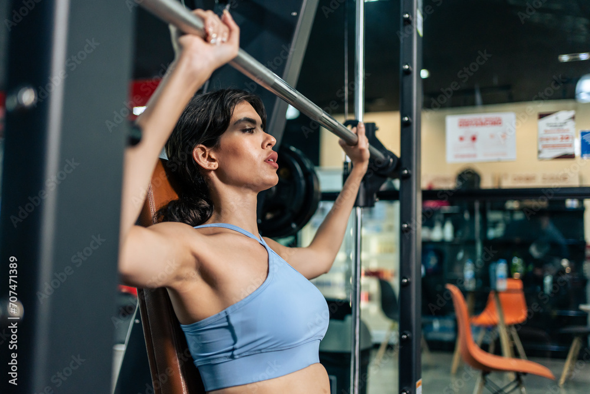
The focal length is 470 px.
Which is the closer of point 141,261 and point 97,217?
point 97,217

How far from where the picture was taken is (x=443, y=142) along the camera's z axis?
3.38 metres

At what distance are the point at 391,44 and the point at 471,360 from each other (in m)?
2.50

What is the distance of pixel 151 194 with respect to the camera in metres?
1.12

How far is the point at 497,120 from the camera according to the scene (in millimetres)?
2227

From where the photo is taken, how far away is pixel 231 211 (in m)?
1.25

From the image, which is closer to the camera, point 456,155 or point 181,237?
point 181,237

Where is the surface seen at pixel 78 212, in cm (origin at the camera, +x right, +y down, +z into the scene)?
(-18, 1, 40)

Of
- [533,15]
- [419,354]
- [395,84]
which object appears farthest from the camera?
[395,84]

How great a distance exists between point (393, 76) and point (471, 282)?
2.08 meters

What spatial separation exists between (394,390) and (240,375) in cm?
335

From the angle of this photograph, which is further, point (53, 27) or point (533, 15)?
point (533, 15)

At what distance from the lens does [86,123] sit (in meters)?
0.40

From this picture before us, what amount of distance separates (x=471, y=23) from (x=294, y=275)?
9.72 feet

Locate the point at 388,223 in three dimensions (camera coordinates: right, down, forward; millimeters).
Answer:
(1202, 341, 6035)

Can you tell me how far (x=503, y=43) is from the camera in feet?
11.1

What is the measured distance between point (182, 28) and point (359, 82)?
1105mm

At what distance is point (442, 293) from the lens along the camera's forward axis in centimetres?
498

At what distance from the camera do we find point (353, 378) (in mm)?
1575

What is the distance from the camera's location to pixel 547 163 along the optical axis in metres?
2.13

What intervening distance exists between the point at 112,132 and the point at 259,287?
660 millimetres

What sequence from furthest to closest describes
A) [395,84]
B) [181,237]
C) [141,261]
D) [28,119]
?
[395,84], [181,237], [141,261], [28,119]

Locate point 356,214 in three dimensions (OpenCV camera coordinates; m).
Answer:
(0.22, 0.06, 1.67)
